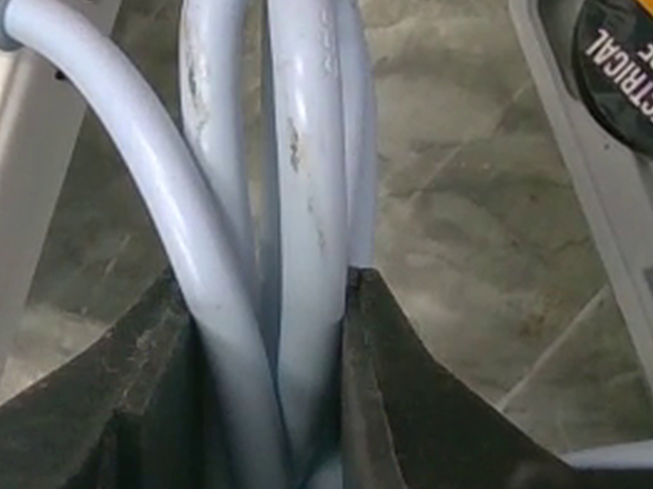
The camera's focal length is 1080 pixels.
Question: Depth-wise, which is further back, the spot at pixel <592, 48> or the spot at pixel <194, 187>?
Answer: the spot at pixel <592, 48>

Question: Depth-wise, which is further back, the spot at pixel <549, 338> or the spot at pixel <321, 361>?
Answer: the spot at pixel <549, 338>

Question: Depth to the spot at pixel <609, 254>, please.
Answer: 19.6 centimetres

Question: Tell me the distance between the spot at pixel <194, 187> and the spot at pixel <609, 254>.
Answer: 10.0 centimetres

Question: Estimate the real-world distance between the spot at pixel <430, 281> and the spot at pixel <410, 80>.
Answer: 4.1 centimetres

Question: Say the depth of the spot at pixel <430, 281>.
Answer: 22.0 centimetres

